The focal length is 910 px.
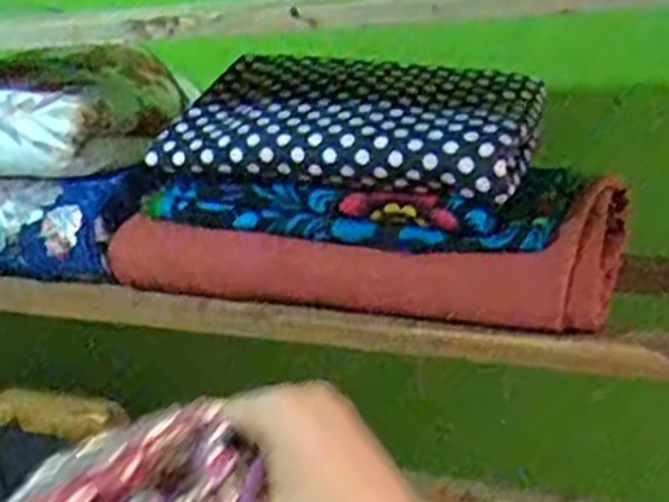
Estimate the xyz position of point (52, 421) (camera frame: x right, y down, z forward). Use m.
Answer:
(-0.304, 0.184, 0.969)

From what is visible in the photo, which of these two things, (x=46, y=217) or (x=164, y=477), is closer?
(x=164, y=477)

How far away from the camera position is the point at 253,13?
2.103ft

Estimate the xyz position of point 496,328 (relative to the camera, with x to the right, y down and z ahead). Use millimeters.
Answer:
(109, 52, 619)

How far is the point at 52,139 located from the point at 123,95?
0.339 ft

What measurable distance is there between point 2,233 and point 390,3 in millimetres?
394

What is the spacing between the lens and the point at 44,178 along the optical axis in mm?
774

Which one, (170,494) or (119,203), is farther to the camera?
(119,203)

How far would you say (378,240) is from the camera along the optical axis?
66.9 cm

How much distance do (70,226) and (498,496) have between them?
450 millimetres

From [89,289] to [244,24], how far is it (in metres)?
0.265

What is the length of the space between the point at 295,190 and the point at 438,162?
0.378ft

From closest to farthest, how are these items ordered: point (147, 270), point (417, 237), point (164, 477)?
point (164, 477)
point (417, 237)
point (147, 270)

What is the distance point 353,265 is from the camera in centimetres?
66.3

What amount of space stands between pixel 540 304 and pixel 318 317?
161mm

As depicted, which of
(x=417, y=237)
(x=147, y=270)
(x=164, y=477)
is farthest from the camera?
(x=147, y=270)

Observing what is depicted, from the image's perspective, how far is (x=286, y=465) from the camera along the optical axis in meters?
0.376

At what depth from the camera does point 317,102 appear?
0.699m

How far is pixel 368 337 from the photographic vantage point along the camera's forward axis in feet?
2.119

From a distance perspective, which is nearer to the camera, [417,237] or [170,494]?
[170,494]

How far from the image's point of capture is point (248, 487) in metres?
0.370

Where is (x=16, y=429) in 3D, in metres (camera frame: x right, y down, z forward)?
(-0.341, 0.191, 0.962)

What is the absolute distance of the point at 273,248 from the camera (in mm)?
682
